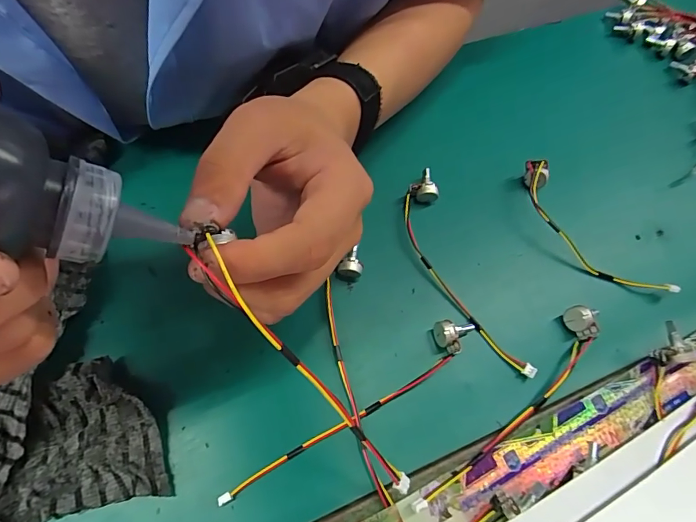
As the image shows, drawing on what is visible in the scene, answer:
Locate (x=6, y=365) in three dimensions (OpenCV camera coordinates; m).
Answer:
(-0.116, 0.035, 0.139)

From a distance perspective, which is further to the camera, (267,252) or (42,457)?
(42,457)

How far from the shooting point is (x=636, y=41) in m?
0.435

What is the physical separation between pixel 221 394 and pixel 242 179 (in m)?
0.146

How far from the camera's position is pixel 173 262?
0.935 feet

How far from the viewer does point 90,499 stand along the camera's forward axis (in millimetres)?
216

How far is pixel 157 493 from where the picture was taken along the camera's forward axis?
219mm

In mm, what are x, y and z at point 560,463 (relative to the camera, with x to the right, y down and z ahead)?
(120, 115, 247)

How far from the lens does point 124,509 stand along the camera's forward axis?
219 millimetres

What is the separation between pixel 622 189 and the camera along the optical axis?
1.201ft

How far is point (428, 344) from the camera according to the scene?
11.02 inches

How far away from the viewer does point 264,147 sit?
0.176 metres

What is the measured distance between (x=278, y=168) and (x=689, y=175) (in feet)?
1.211

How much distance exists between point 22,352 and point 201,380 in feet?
0.405

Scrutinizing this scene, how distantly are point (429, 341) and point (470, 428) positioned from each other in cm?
5.8

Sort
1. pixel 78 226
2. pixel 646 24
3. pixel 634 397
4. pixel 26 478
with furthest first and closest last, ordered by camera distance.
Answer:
1. pixel 646 24
2. pixel 634 397
3. pixel 26 478
4. pixel 78 226

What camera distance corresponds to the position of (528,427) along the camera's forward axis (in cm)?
25.1

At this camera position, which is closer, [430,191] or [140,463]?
[140,463]

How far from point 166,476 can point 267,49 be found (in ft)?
0.833

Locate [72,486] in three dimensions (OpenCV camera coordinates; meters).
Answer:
(-0.145, 0.118, 0.216)

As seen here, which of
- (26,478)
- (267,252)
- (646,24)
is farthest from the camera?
(646,24)

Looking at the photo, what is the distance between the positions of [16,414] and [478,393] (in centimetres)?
26.4
